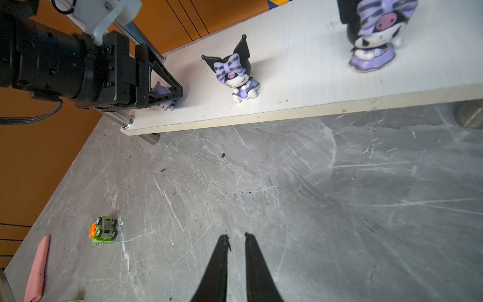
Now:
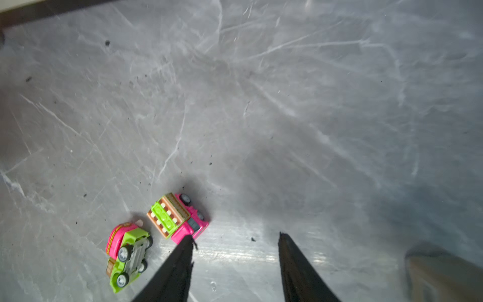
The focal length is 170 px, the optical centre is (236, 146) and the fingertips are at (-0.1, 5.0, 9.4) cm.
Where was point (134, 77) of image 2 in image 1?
[239, 191]
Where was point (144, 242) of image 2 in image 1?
out of view
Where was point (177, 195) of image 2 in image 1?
out of view
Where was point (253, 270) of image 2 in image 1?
out of view
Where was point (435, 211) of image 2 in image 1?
out of view
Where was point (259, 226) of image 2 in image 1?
out of view
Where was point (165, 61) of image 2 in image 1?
[270, 183]
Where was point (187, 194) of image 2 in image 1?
out of view
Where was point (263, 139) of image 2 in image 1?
out of view
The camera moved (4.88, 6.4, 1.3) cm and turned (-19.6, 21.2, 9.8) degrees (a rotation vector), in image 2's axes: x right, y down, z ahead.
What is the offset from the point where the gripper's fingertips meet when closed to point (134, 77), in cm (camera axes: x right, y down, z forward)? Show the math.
Same point in image 1: (239, 191)
Lens distortion: small, but non-square pixels can throw off triangulation
Depth by eye ~ 21.1 cm
Right of the camera ~ -12.7 cm
Down from the camera ~ -7.9 cm
Offset = (right, down, depth) - fingertips = (-12.7, -7.9, 21.1) - (-0.1, 5.0, 9.4) = (-12.6, -12.9, 11.7) cm
Between the fingers? no
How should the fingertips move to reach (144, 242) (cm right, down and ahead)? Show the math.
Same point in image 1: out of view, so can't triangulate
Depth by eye ~ 17.7 cm
Right of the camera ~ -9.5 cm
Down from the camera ~ 9.5 cm
Offset = (right, down, depth) - fingertips = (-9.5, 9.5, 17.7) - (-0.1, 5.0, 9.4) = (-9.4, 4.5, 8.3) cm
Between the fingers? no
